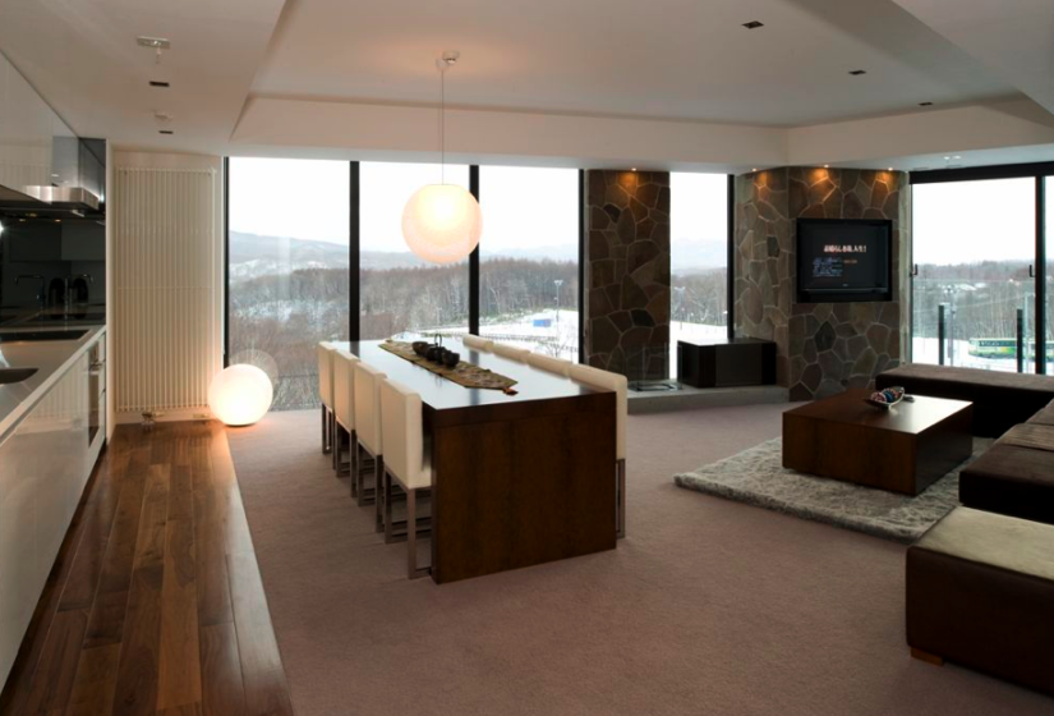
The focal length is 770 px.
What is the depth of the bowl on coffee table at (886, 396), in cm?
492.2
